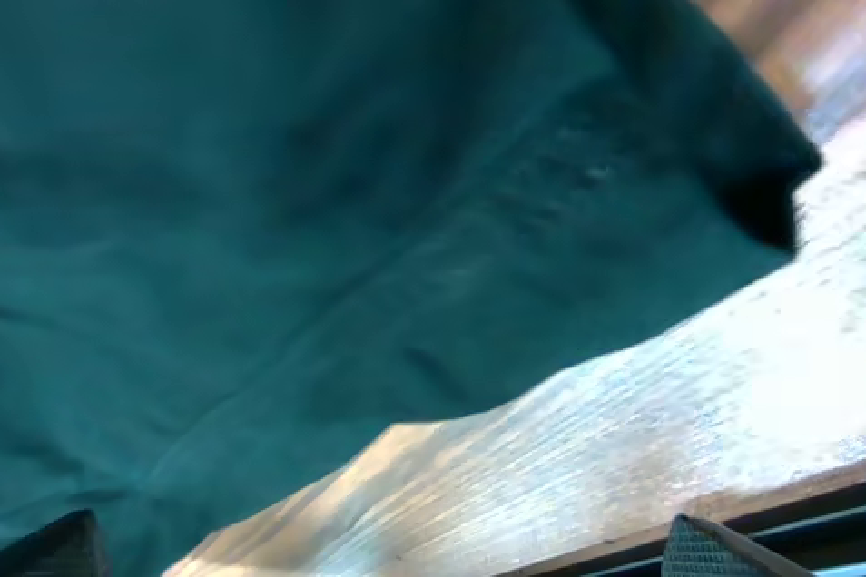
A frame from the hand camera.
1. For the next grasp on the dark garment near (231, 229), shift left or shift right? Format: JSON
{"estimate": "left"}
2. How far forward must the end effector still travel before its fingertips draw even with the dark garment near (231, 229) in m? Format: JSON
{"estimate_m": 0.040}
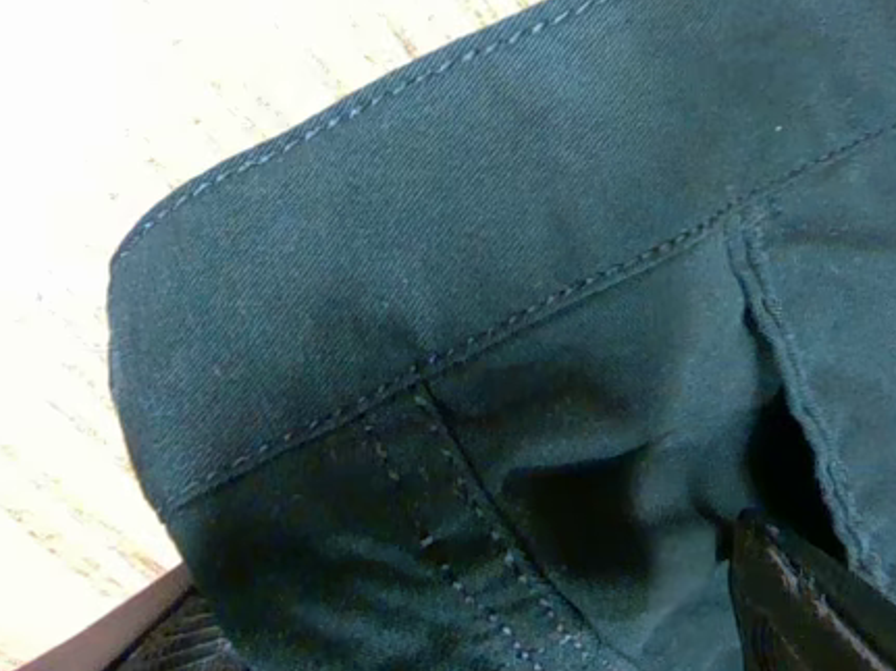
3. For the next grasp on the dark garment near (753, 208), shift left or shift right? Format: JSON
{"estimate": "right"}
4. How far forward must the end effector still travel before its fingertips draw even with the dark garment near (753, 208) in m? Format: JSON
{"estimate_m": 0.024}
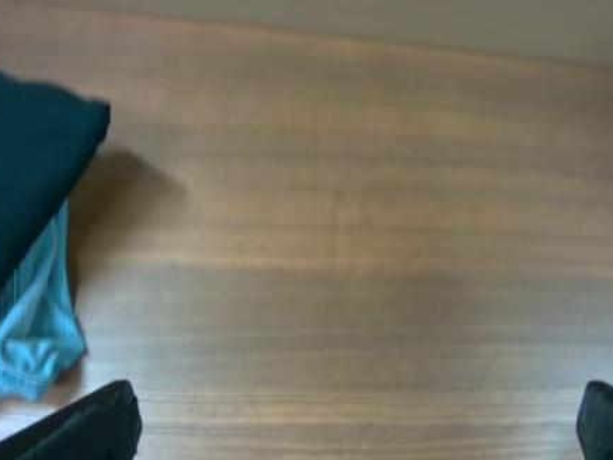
5. For the next grasp on the dark garment near (7, 133), shift left or shift right? Format: JSON
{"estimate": "left"}
6. How far forward must the end effector still travel before its fingertips draw even with the dark garment near (7, 133) in m? Format: JSON
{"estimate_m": 0.301}
